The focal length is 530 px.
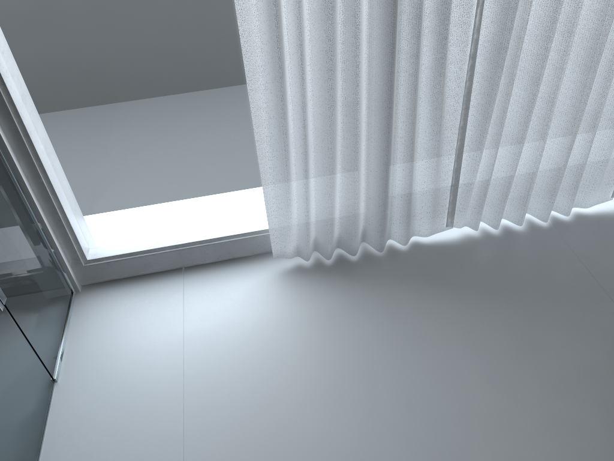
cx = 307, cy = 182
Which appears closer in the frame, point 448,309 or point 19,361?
point 19,361

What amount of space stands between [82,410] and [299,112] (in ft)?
3.27

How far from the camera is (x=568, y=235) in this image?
1.83 metres

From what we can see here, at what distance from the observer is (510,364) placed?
4.79 feet

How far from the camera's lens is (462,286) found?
1681mm

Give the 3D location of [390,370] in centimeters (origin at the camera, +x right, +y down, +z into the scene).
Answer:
(23, 52, 147)

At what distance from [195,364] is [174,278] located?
35cm

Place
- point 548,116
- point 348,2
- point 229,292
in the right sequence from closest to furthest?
point 348,2, point 548,116, point 229,292

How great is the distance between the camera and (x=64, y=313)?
64.8 inches

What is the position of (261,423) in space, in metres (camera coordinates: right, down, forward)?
(-0.12, 0.62, 1.37)

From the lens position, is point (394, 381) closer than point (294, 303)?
Yes

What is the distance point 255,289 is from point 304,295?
0.54 ft

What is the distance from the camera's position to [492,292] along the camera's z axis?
65.1 inches

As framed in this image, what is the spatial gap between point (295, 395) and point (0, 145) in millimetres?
1026

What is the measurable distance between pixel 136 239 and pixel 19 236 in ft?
1.33

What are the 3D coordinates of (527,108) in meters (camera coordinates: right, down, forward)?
(0.65, -0.22, 1.55)

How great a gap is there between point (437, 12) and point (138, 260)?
3.93 ft

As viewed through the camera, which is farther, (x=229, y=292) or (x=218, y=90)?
(x=229, y=292)

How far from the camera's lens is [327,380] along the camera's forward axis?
1456mm

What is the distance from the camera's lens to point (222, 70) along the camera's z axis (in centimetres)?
146

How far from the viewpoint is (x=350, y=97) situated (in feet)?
4.73

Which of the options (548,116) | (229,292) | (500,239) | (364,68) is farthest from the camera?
(500,239)

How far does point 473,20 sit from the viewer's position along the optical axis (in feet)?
4.49
